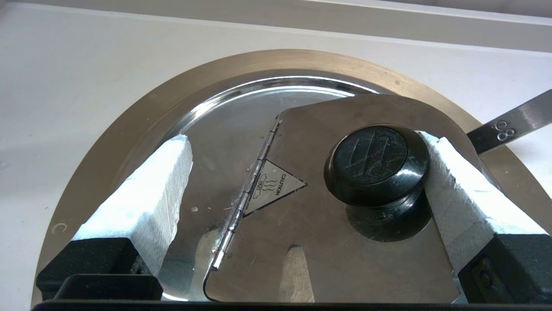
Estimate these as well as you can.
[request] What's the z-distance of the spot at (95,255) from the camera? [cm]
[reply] 6.9
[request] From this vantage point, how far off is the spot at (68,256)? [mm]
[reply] 69
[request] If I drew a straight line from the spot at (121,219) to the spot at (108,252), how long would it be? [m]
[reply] 0.011
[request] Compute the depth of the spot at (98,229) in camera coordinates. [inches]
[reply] 3.0
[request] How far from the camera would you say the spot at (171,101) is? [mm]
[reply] 195
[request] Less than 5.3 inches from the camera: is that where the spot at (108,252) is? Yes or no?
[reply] Yes
